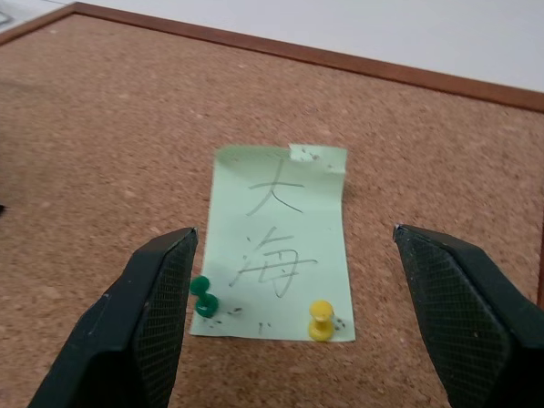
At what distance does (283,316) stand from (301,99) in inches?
4.99

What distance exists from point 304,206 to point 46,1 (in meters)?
0.398

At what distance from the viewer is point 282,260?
0.126 meters

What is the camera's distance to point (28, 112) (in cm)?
19.8

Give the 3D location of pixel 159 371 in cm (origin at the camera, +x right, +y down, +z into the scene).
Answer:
(-2.2, 3.3, 6.9)

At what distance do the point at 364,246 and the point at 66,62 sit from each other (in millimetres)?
235

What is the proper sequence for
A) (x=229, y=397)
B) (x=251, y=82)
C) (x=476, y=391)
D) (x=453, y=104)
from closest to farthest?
(x=476, y=391)
(x=229, y=397)
(x=453, y=104)
(x=251, y=82)

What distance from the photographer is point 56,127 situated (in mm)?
187

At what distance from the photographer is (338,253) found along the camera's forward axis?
0.419 ft

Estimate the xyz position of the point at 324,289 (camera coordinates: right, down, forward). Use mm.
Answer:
(17, 28, 118)

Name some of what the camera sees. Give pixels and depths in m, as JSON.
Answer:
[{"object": "yellow pushpin", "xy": [321, 319], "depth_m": 0.100}]

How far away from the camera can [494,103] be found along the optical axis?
0.625ft

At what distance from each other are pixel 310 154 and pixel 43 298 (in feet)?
0.352

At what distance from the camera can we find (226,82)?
0.700 feet

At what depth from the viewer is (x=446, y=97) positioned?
196mm

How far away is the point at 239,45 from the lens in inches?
9.65

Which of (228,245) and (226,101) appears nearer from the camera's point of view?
(228,245)

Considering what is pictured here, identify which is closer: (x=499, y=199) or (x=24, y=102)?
(x=499, y=199)
